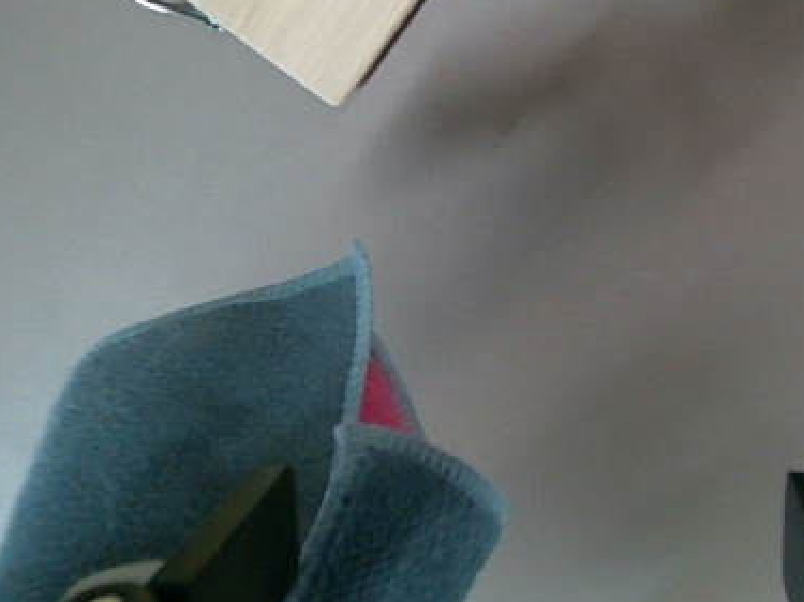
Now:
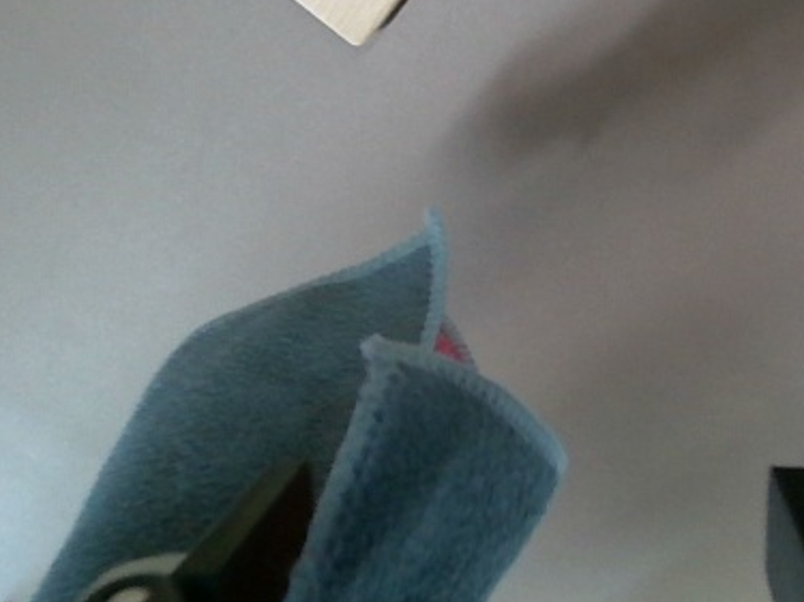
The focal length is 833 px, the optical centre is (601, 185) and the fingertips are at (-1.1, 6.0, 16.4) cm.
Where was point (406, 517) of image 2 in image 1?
[369, 592]
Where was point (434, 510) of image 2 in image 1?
[396, 583]
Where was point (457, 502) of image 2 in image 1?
[418, 573]
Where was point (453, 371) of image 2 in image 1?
[418, 451]
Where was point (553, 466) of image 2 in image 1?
[502, 526]
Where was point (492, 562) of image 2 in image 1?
out of view
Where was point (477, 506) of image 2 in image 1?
[435, 574]
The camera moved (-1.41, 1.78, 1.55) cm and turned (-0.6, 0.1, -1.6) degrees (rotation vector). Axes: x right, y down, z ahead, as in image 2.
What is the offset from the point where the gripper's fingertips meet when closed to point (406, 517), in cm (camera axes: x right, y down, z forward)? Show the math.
Match in image 1: (369, 592)
Lens distortion: small
Without the rotation = (369, 592) rotated by (0.6, -0.1, 1.6) degrees = (357, 575)
Shift in y = 575 - 517 = 58 px
Pixels from centre = 575 - 185 = 390 px
Depth = (focal length · move down - pixels from centre · move ahead) / shift = (833 · 1.78 - 390 · 1.55) / 58 = (1482.74 - 604.5) / 58 = 878.24 / 58 = 15.1 cm
Right of the camera = (x - centre x) · depth / focal length = (406 - 601) · 15.1 / 833 = -3.5 cm
Down from the camera = (y - centre y) · depth / focal length = (517 - 185) · 15.1 / 833 = 6.0 cm
Offset = (right, down, depth) - fingertips = (-3.5, 6.0, 15.1) - (-1.1, 6.0, 16.4) = (-2.4, 0.0, -1.3) cm
Between the fingers? maybe
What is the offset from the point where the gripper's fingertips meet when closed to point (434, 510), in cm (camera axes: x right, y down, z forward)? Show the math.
Match in image 1: (396, 583)
Lens distortion: small
Without the rotation = (396, 583) rotated by (0.6, -0.1, 1.6) degrees = (385, 567)
Shift in y = 567 - 510 = 57 px
Pixels from centre = 567 - 185 = 382 px
Depth = (focal length · move down - pixels from centre · move ahead) / shift = (833 · 1.78 - 382 · 1.55) / 57 = (1482.74 - 592.1) / 57 = 890.64 / 57 = 15.6 cm
Right of the camera = (x - centre x) · depth / focal length = (434 - 601) · 15.6 / 833 = -3.1 cm
Down from the camera = (y - centre y) · depth / focal length = (510 - 185) · 15.6 / 833 = 6.1 cm
Offset = (right, down, depth) - fingertips = (-3.1, 6.1, 15.6) - (-1.1, 6.0, 16.4) = (-2.0, 0.1, -0.8) cm
Between the fingers? maybe
